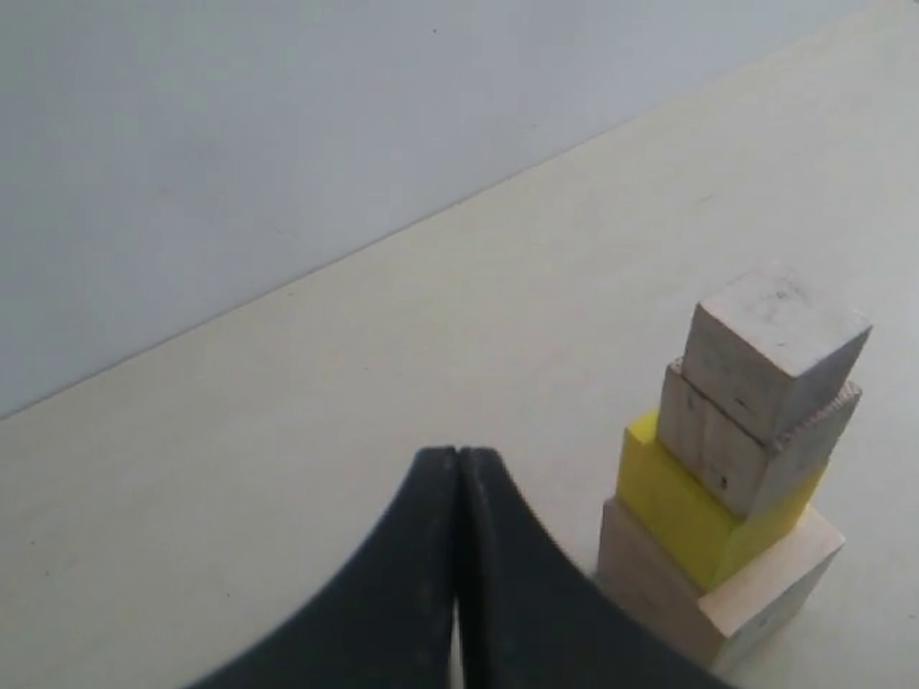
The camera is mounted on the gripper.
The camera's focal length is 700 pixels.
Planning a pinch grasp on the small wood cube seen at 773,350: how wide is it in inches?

2.3 inches

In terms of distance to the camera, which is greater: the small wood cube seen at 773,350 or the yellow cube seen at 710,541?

the yellow cube

